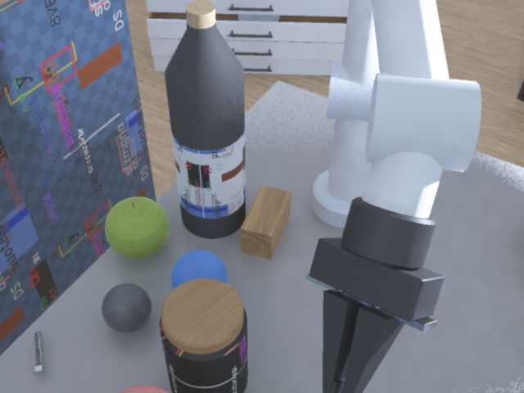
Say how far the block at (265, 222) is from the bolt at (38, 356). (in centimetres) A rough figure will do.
31 centimeters
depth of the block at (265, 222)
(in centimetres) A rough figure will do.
79 centimeters
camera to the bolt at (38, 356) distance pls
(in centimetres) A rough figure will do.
70 centimeters
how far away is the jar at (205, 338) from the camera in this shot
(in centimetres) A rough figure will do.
57 centimeters
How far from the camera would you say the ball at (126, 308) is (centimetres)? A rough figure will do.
69 centimeters
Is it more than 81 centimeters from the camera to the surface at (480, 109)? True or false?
false
